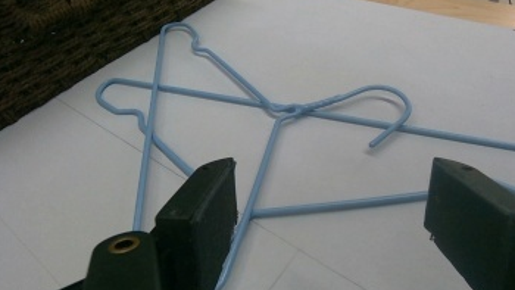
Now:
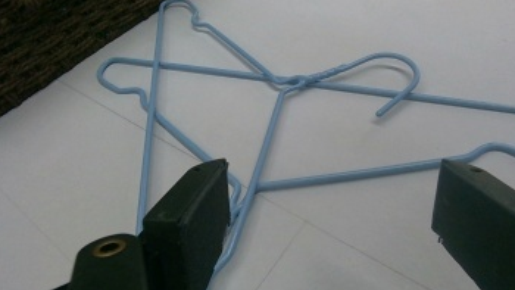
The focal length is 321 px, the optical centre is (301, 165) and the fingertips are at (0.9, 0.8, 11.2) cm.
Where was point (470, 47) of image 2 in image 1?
[458, 83]
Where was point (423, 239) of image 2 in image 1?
[411, 270]
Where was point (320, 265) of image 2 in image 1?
out of view
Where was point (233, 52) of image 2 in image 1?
[231, 78]
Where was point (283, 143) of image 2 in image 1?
[278, 170]
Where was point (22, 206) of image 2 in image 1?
[13, 226]
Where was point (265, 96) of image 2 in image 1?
[262, 123]
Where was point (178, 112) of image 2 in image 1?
[176, 136]
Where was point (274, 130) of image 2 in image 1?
[270, 157]
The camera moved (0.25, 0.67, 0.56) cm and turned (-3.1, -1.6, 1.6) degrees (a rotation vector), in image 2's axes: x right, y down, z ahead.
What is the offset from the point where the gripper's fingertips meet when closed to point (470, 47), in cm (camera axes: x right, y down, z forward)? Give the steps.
In image 1: (458, 83)
Lens distortion: small
With the camera's turn undone = (458, 83) rotated by (3.1, 1.6, -1.6) degrees = (469, 58)
Disparity in y = 58 − 47 = 11 px
Pixels from centre = 58 − 165 = -107 px
Depth = (focal length × move down − pixels from centre × move ahead) ÷ disparity = (321 × 0.67 − (-107) × 0.56) ÷ 11 = (215.07 − (-59.92)) ÷ 11 = 274.99 ÷ 11 = 25.0 cm
Right of the camera ≈ 13.3 cm
Down from the camera ≈ -9.3 cm
Offset = (right, down, depth) − fingertips = (13.3, -9.3, 25.0) − (0.9, 0.8, 11.2) = (12.4, -10.1, 13.8) cm
Between the fingers? no
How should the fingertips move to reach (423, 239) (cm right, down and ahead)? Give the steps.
In image 1: (411, 270)
Lens distortion: small
With the camera's turn undone = (411, 270) rotated by (3.1, 1.6, -1.6) degrees = (422, 249)
Disparity in y = 249 − 239 = 10 px
Pixels from centre = 249 − 165 = 84 px
Depth = (focal length × move down − pixels from centre × move ahead) ÷ disparity = (321 × 0.67 − 84 × 0.56) ÷ 10 = (215.07 − 47.04) ÷ 10 = 168.03 ÷ 10 = 16.8 cm
Right of the camera = (x − centre x) × depth ÷ focal length = (423 − 301) × 16.8 ÷ 321 = 6.4 cm
Down from the camera = (y − centre y) × depth ÷ focal length = (239 − 165) × 16.8 ÷ 321 = 3.9 cm
Offset = (right, down, depth) − fingertips = (6.4, 3.9, 16.8) − (0.9, 0.8, 11.2) = (5.5, 3.1, 5.6) cm
Between the fingers? no
